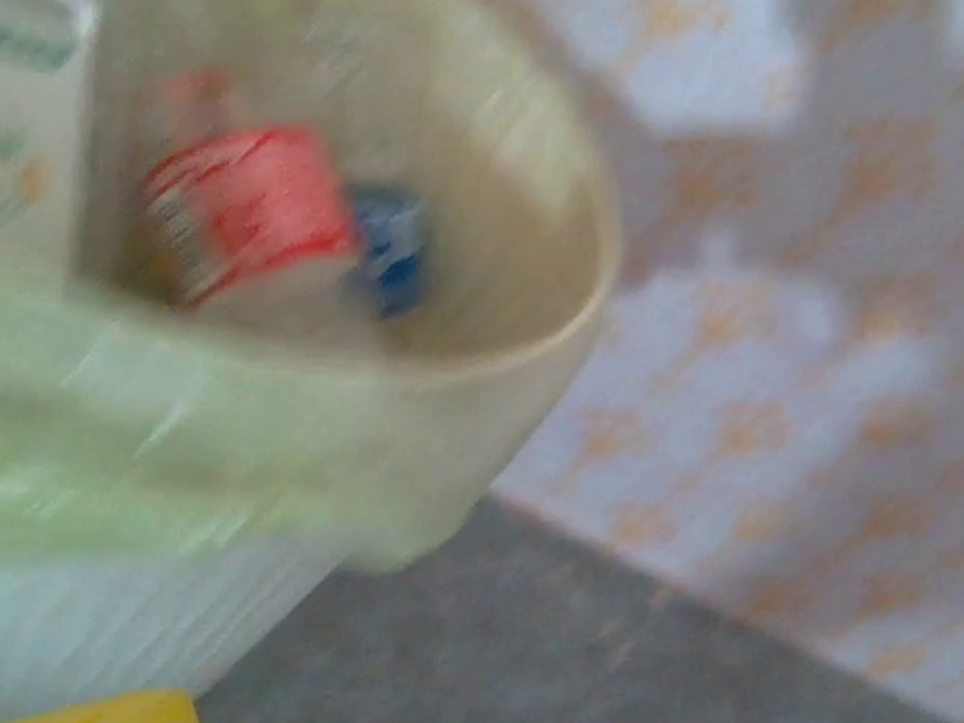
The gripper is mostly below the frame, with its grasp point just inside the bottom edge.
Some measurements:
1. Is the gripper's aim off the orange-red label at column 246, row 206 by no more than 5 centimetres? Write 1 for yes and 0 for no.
0
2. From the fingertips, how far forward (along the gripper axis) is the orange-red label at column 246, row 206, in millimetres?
192 millimetres
